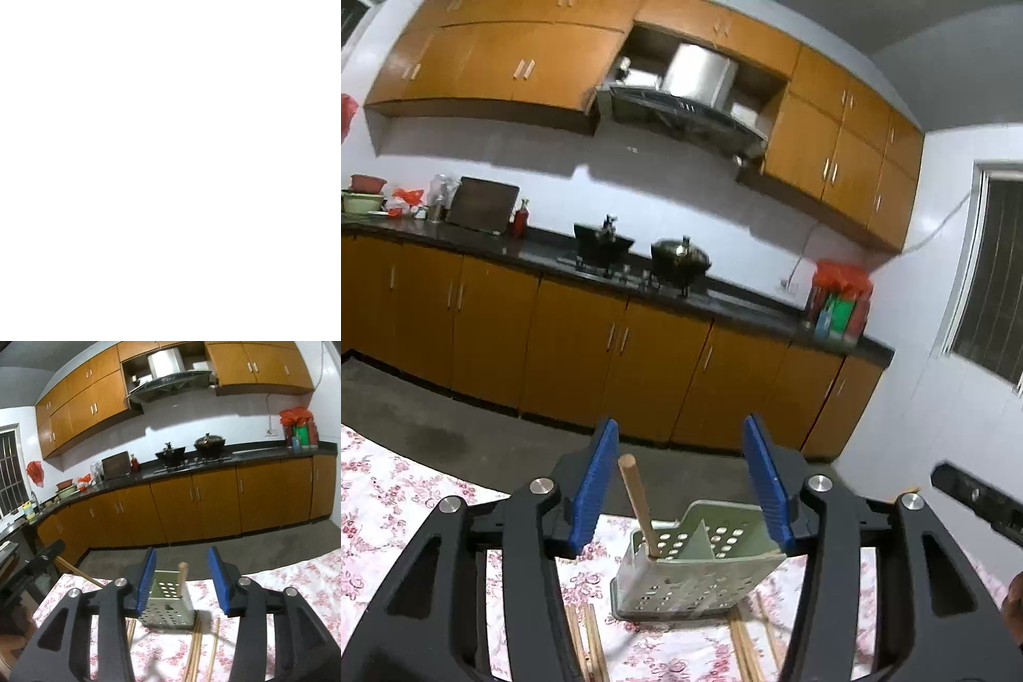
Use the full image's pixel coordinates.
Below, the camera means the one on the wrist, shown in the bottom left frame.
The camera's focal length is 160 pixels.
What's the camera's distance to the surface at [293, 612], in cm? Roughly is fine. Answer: Depth: 5 cm.
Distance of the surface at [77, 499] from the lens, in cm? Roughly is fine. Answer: About 169 cm.
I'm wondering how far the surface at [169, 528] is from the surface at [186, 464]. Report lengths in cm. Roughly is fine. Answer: Around 65 cm, point to point.
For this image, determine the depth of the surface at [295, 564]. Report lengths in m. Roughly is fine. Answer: Depth: 0.34 m.
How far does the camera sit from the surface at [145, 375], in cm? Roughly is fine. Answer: I'd say 145 cm.
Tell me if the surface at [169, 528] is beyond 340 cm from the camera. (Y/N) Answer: N
